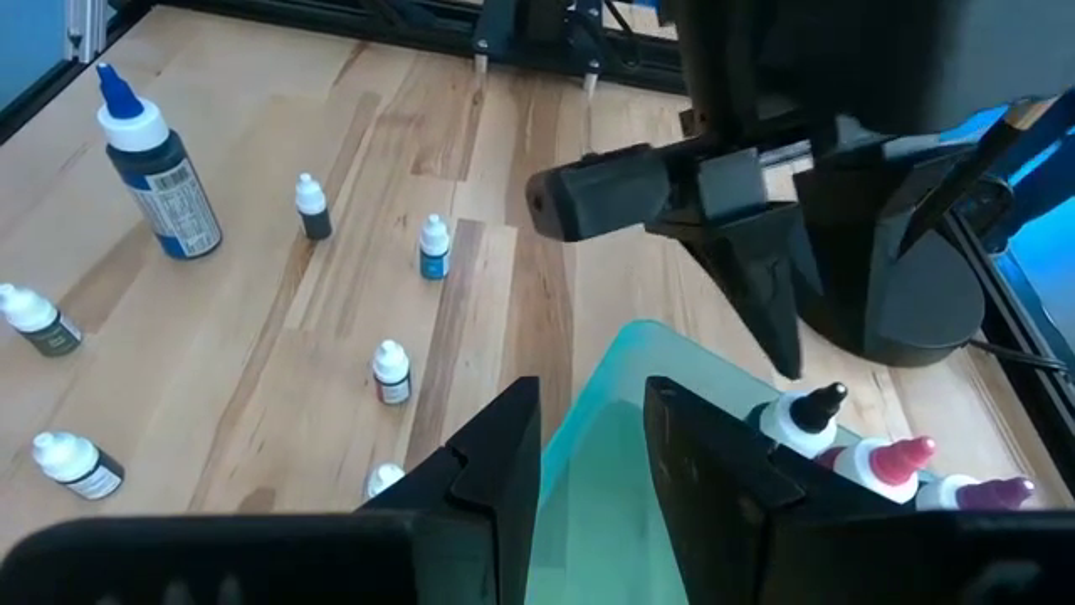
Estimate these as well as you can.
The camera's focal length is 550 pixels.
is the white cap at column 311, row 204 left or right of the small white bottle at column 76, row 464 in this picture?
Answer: right
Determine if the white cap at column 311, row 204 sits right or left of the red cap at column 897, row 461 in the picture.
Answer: left
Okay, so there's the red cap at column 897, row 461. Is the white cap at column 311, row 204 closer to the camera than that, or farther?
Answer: farther
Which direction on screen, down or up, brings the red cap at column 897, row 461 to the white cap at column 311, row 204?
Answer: up
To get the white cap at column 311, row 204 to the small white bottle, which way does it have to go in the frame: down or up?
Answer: down
